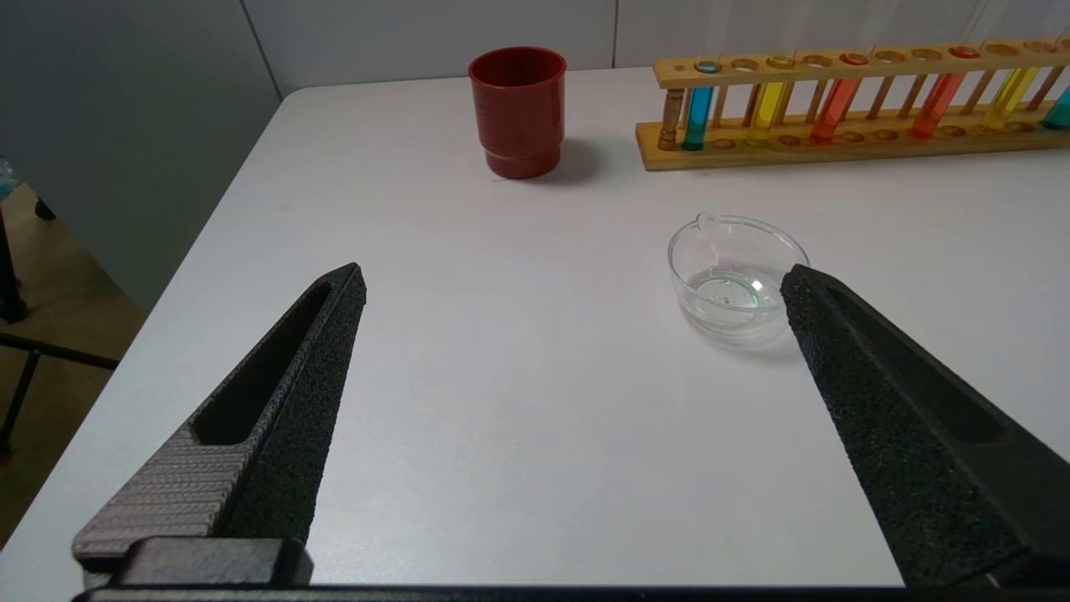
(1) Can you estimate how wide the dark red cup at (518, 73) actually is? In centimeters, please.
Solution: From the image, the width of the dark red cup at (518, 73) is estimated at 7.3cm.
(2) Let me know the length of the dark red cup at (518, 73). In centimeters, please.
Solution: From one end to the other, the dark red cup at (518, 73) is roughly 11.5cm.
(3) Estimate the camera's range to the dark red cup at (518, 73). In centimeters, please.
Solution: The distance between the lens and the dark red cup at (518, 73) is 48.8cm.
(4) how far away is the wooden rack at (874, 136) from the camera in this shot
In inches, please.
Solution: The distance between the lens and the wooden rack at (874, 136) is 19.2in.
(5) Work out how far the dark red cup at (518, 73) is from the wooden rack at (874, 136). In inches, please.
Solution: The real-world distance between the dark red cup at (518, 73) and the wooden rack at (874, 136) is approximately 13.0in.
